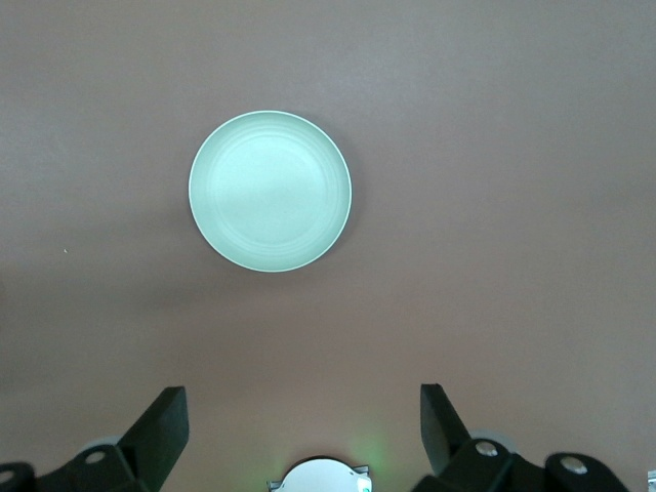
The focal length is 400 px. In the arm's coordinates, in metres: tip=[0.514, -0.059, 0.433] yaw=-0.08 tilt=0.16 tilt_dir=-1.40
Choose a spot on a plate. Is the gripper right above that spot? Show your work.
Plate: pixel (270, 179)
Where the gripper would land: (308, 211)
Error right in the image ≈ -0.053 m
Error up in the image ≈ 0.047 m
Image right, in the arm's axes = (cos(yaw), sin(yaw)) = (cos(-0.08), sin(-0.08)) = (0.997, -0.080)
Image up, in the arm's axes = (-sin(yaw), cos(yaw)) = (0.080, 0.997)
Move = error right * image right + error up * image up = -0.053 * (0.997, -0.080) + 0.047 * (0.080, 0.997) = (-0.049, 0.051) m
New position = tip + move = (0.514, -0.059) + (-0.049, 0.051) = (0.465, -0.008) m
Distance to move = sqrt((-0.049)^2 + 0.051^2) = 0.071 m
Lined up (within 0.02 m)? 0.071 >= 0.02, so no
